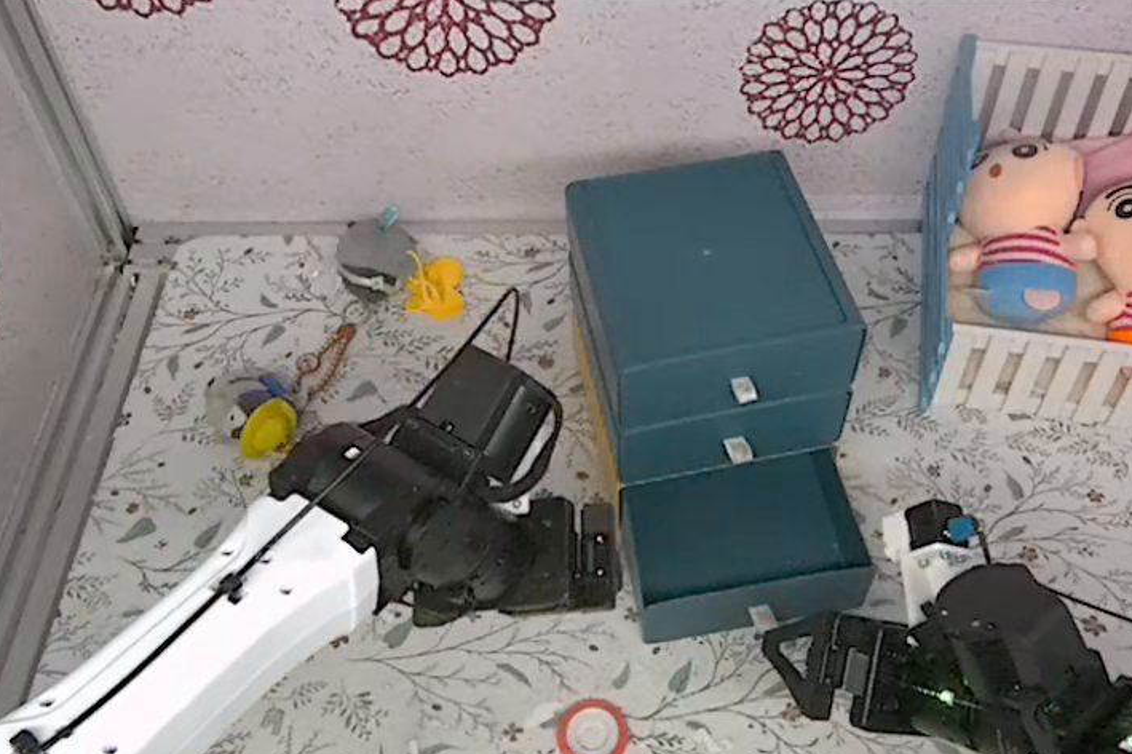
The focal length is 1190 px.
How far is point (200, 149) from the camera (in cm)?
120.3
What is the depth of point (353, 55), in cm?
112.1
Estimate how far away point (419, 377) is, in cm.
112.3
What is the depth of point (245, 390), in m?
1.040
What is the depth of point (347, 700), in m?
0.919
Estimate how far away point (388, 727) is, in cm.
91.0
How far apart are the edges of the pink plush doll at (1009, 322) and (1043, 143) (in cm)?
16.6
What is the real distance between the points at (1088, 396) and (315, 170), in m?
0.779
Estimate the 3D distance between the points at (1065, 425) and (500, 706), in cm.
56.7
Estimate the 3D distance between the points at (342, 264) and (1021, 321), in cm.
63.9
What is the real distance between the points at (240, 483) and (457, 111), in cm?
41.5
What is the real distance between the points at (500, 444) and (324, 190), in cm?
68.4
